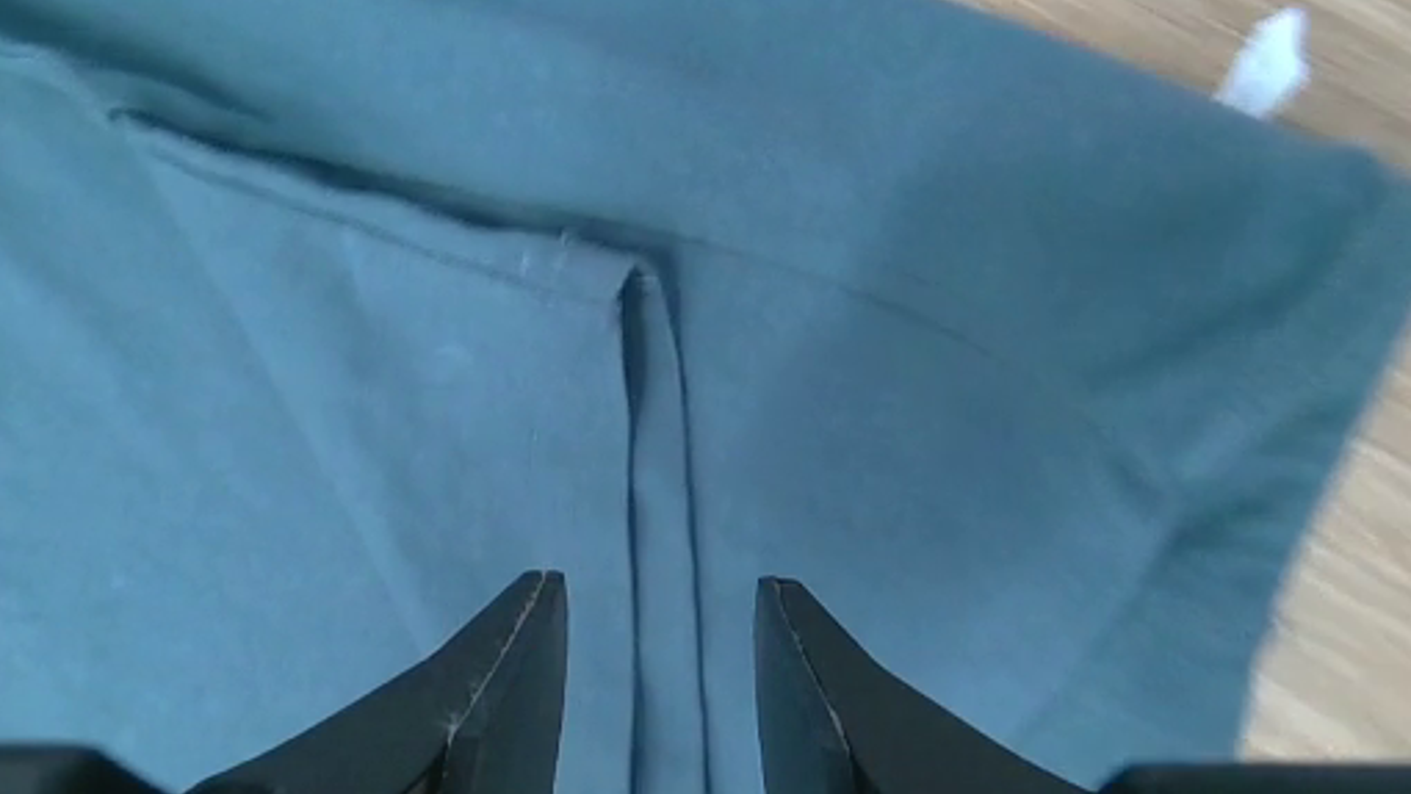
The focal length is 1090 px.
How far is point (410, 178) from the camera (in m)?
0.226
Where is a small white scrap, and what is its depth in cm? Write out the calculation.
Pixel: (1268, 70)
Opposite edges: (1242, 45), (1308, 81)
Apparent size = √((1308 − 1242)² + (81 − 45)²) = 75 px
Physical size ≈ 1.2 cm
Depth = focal length × physical size / apparent size = 1090 × 1.2 / 75 = 17.4 cm
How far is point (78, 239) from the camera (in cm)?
24.9
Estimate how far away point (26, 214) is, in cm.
25.2
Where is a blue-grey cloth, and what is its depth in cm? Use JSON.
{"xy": [333, 217], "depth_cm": 22.9}
